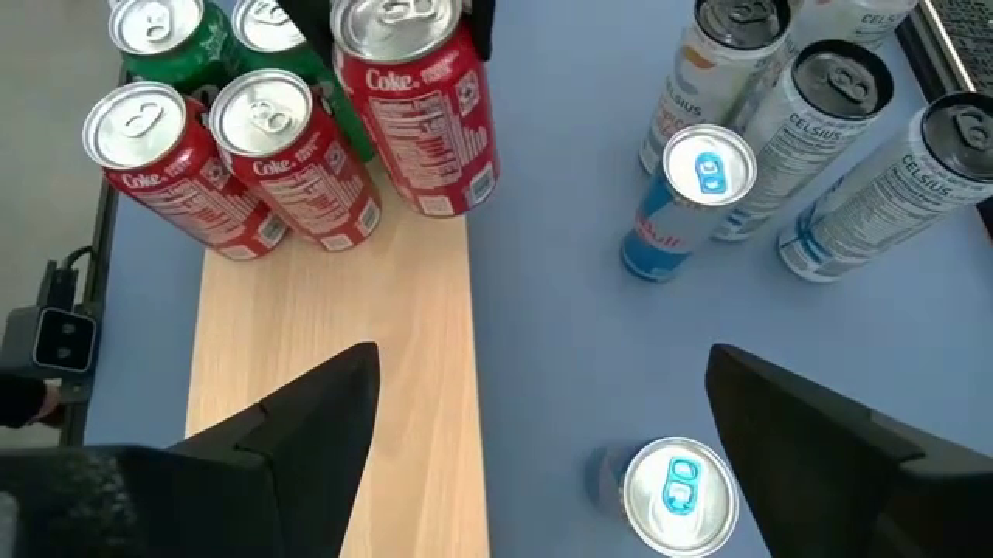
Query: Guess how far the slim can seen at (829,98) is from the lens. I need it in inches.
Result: Around 11 in.
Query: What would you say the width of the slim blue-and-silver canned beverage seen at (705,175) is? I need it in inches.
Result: Around 2 in.
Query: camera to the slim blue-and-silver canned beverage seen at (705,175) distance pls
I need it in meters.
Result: Around 0.28 m.
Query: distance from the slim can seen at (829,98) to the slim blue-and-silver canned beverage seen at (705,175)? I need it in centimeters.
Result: Around 8 cm.
